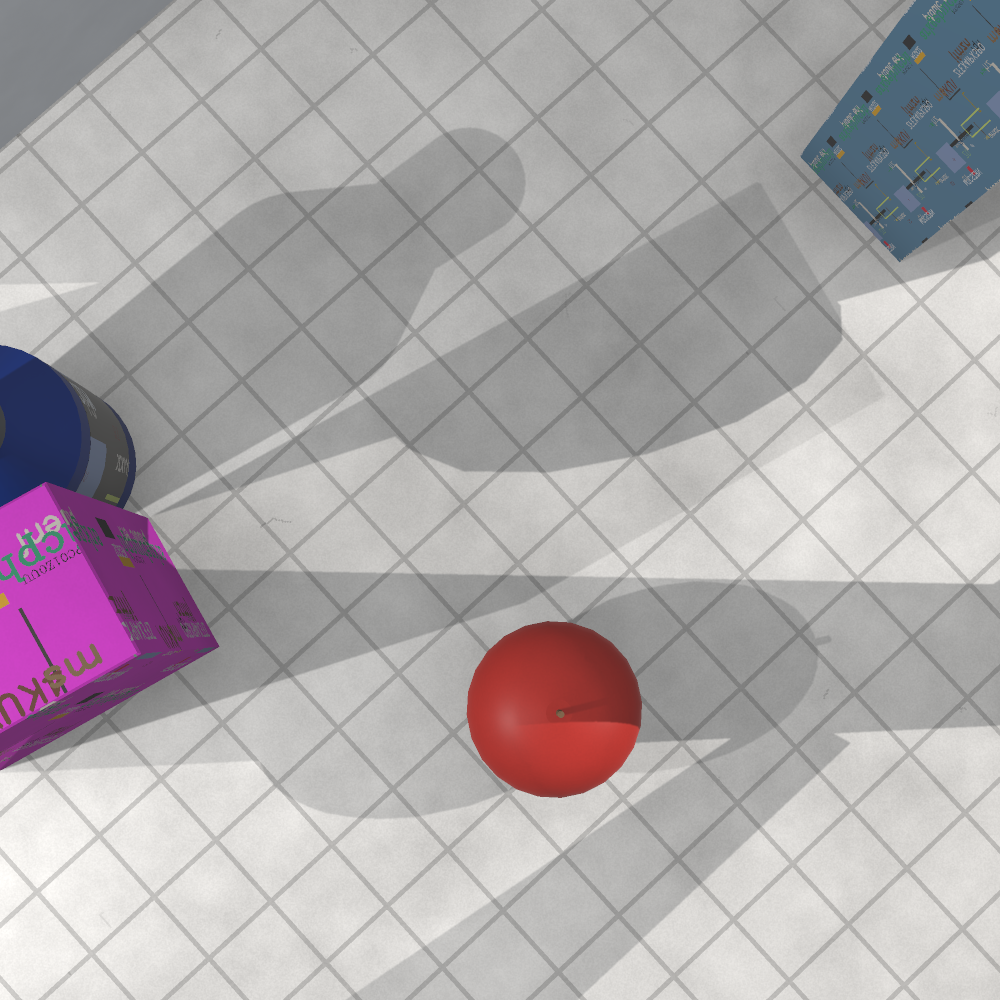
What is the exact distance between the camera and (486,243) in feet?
2.22

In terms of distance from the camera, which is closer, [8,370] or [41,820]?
[8,370]

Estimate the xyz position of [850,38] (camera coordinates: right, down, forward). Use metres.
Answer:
(0.148, -0.195, 0.687)

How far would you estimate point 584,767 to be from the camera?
1.985ft

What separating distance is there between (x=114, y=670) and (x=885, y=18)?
1.396 feet

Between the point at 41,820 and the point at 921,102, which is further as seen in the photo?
the point at 41,820

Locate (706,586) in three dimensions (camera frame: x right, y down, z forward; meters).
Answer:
(0.085, 0.036, 0.667)

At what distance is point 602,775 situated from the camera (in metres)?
0.61

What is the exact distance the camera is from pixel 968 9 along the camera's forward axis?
49.0 centimetres

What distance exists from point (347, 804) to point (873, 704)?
218 mm

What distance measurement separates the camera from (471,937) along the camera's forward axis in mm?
654

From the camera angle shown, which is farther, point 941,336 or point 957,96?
point 941,336

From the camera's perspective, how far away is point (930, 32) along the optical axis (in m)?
0.52

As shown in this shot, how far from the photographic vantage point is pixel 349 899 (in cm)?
65.3

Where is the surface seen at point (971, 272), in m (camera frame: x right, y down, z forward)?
(0.198, -0.095, 0.681)

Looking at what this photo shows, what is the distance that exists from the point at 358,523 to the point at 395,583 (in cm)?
2.9

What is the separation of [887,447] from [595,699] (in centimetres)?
17.3

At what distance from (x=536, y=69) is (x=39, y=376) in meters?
0.25

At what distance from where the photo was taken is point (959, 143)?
1.832 feet

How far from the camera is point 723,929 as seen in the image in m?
0.66

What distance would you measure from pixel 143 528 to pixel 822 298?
0.962 ft
